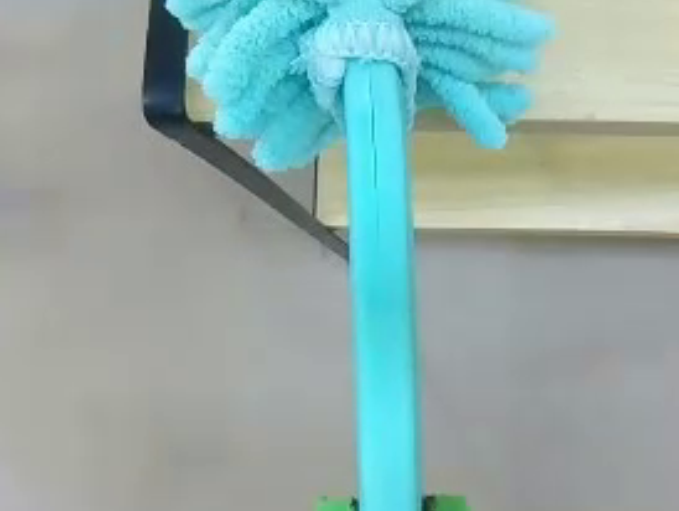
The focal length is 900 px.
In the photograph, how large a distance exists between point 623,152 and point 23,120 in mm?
431

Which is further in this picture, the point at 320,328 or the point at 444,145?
the point at 320,328

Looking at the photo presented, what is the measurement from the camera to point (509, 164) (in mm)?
402

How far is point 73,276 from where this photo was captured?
1.980 feet

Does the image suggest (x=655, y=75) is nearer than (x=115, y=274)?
Yes

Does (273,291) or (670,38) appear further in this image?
(273,291)

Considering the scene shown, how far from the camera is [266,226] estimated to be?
1.918 feet

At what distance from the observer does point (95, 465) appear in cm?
58.6

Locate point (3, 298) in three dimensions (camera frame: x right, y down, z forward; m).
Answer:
(-0.241, 0.030, 0.611)

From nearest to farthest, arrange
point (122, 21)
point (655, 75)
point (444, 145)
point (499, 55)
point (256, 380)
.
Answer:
1. point (499, 55)
2. point (655, 75)
3. point (444, 145)
4. point (256, 380)
5. point (122, 21)

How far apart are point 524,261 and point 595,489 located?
15.1cm

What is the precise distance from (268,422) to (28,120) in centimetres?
28.1

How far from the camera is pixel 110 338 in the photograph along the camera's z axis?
594 mm

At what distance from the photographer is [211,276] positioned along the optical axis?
587mm

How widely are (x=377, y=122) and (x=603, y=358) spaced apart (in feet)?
1.46

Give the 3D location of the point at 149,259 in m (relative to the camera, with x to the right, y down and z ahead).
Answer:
(-0.128, 0.002, 0.596)

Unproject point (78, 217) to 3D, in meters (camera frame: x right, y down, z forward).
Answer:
(-0.183, -0.028, 0.608)

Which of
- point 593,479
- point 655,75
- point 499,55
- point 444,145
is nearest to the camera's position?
point 499,55

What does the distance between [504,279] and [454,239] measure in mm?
40

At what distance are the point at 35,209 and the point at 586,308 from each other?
383mm

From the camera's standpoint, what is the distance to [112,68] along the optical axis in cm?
61.6

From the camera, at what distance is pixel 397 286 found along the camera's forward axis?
0.431 ft

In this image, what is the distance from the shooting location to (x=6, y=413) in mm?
601
